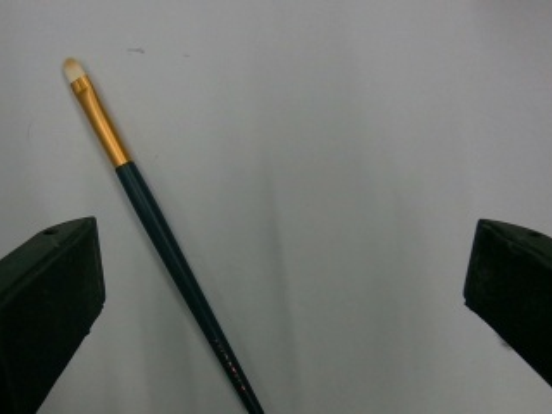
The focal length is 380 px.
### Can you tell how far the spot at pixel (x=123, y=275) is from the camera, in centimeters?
The camera is 13.4 centimeters from the spot at pixel (x=123, y=275).

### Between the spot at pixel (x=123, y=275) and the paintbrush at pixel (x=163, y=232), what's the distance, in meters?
My estimate is 0.022 meters.

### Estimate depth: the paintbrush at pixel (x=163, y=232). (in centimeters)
Close to 13.3 centimeters.

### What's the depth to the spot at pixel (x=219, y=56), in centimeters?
That's 14.9 centimeters.

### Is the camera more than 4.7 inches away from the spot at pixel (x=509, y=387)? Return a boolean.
true

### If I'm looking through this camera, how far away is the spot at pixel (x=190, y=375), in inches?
It's about 5.4 inches away.

